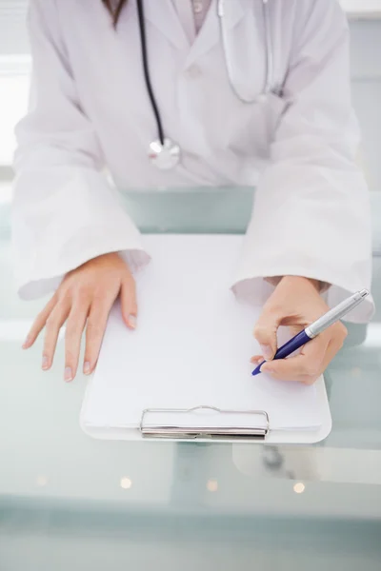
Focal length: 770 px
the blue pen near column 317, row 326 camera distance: 72cm
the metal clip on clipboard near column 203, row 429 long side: 11cm
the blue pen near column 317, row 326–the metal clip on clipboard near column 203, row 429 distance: 14cm
